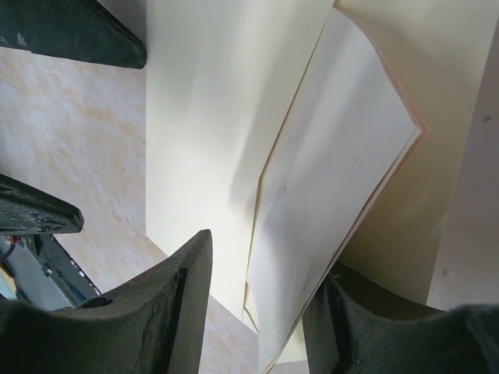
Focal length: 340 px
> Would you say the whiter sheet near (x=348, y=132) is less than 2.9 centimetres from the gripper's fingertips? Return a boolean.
False
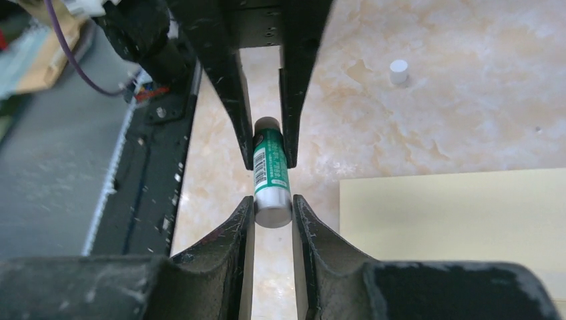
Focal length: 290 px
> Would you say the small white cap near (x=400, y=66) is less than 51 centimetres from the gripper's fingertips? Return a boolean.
True
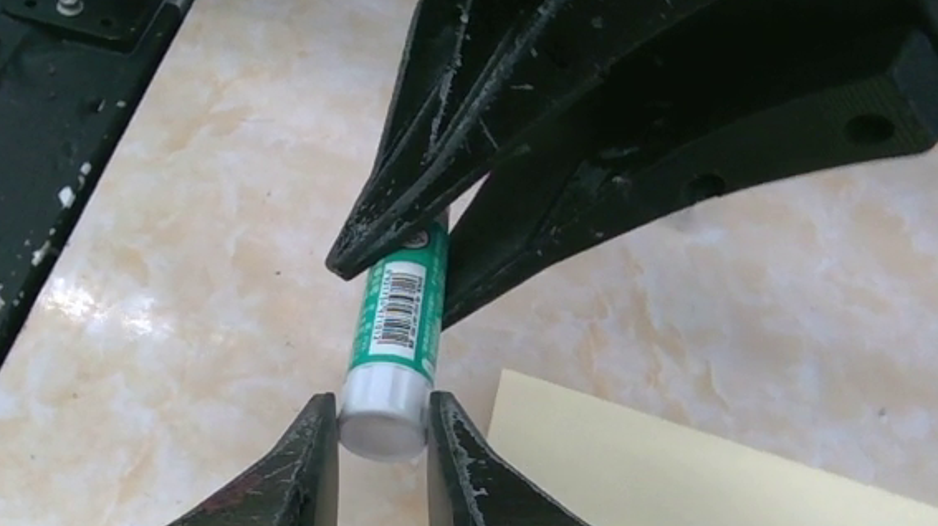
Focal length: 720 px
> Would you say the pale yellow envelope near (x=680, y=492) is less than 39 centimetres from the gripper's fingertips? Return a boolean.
True
